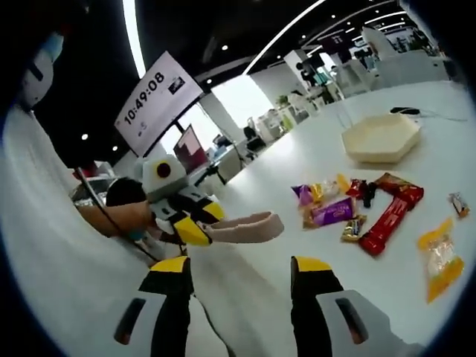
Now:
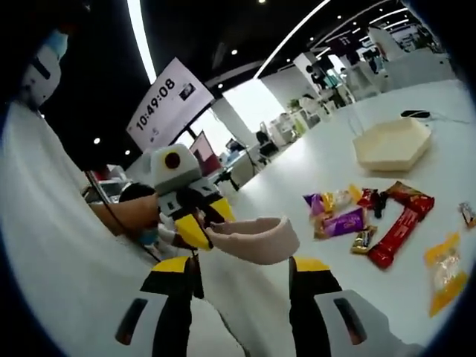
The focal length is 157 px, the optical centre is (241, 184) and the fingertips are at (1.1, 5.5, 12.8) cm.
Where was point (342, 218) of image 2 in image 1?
[331, 207]
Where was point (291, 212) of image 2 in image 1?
[280, 202]
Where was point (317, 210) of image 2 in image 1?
[306, 201]
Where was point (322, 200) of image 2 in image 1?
[310, 191]
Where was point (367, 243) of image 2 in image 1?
[357, 231]
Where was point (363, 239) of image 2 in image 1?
[353, 227]
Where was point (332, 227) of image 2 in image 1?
[321, 216]
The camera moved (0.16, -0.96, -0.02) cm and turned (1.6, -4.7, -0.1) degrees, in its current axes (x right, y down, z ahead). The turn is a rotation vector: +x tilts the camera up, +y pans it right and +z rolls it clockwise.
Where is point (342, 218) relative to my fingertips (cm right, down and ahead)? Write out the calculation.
Match in image 1: (331, 207)
Lens distortion: too large to triangulate
Estimated depth ≈ 19.1 cm
Right of the camera ≈ 14.8 cm
Down from the camera ≈ 5.0 cm
From the fingertips = (right, down, depth) - fingertips = (14.8, 5.0, 19.1) - (1.1, 5.5, 12.8) = (13.7, -0.5, 6.3) cm
Would the fingertips close on that exact spot? no
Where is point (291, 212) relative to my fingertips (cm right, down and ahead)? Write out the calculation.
Match in image 1: (280, 202)
Lens distortion: small
Corrected for the turn = (280, 202) rotated by (-1.6, 4.7, 0.1) degrees = (294, 207)
Disparity in y = 207 - 212 = -5 px, too small to triangulate
Estimated depth ≈ 32.7 cm
Right of the camera ≈ 11.1 cm
Down from the camera ≈ 6.1 cm
From the fingertips = (right, down, depth) - fingertips = (11.1, 6.1, 32.7) - (1.1, 5.5, 12.8) = (10.0, 0.6, 19.9) cm
Would the fingertips close on that exact spot? no
